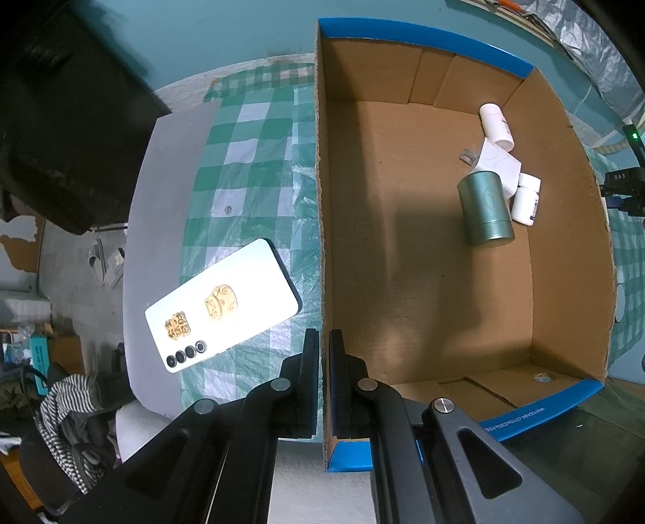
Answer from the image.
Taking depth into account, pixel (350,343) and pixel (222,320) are 11.5 cm apart.
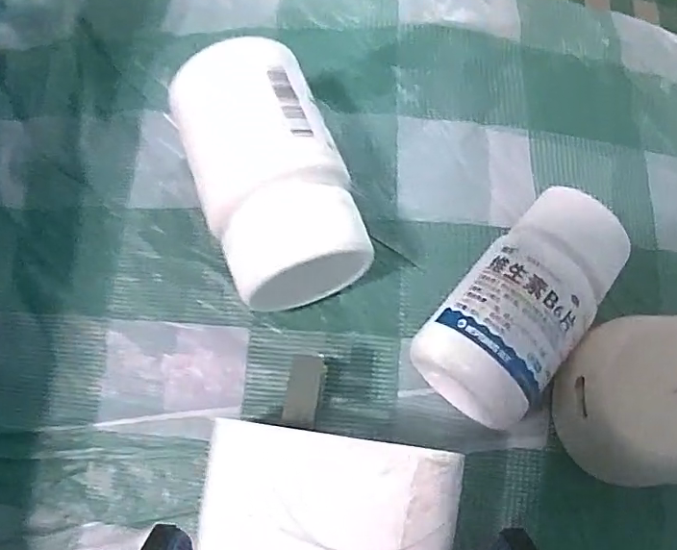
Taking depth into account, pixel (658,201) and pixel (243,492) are 12.7 cm apart.
